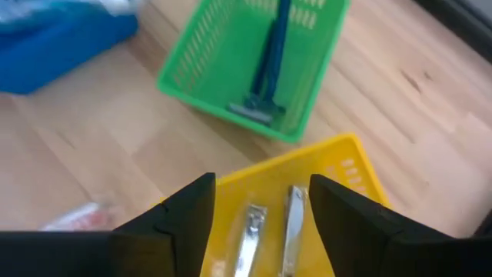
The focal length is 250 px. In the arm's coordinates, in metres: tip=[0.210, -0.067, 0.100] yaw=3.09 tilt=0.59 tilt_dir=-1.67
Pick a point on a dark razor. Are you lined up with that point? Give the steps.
Dark razor: pixel (269, 54)
Going straight down, the gripper lands at: (251, 190)
Gap right in the image ~ 0.017 m
Gap up in the image ~ 0.132 m
Image right, in the arm's axes = (cos(yaw), sin(yaw)) = (cos(3.09), sin(3.09)) = (-0.999, 0.052)
Image up, in the arm's axes = (-sin(yaw), cos(yaw)) = (-0.052, -0.999)
Move = gap right * image right + gap up * image up = 0.017 * (-0.999, 0.052) + 0.132 * (-0.052, -0.999) = (-0.024, -0.131) m
New position = tip + move = (0.210, -0.067) + (-0.024, -0.131) = (0.186, -0.198) m
Length of the move = sqrt((-0.024)**2 + (-0.131)**2) = 0.133 m
Lined up (within 0.02 m)? 0.133 >= 0.02, so no
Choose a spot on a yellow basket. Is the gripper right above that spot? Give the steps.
Yellow basket: pixel (338, 165)
Going straight down, the gripper lands at: (251, 190)
Gap right in the image ~ 0.067 m
Gap up in the image ~ 0.019 m
Image right, in the arm's axes = (cos(yaw), sin(yaw)) = (cos(3.09), sin(3.09)) = (-0.999, 0.052)
Image up, in the arm's axes = (-sin(yaw), cos(yaw)) = (-0.052, -0.999)
Move = gap right * image right + gap up * image up = 0.067 * (-0.999, 0.052) + 0.019 * (-0.052, -0.999) = (-0.068, -0.015) m
New position = tip + move = (0.210, -0.067) + (-0.068, -0.015) = (0.142, -0.082) m
Length of the move = sqrt((-0.068)**2 + (-0.015)**2) = 0.070 m
Lined up (within 0.02 m)? 0.070 >= 0.02, so no
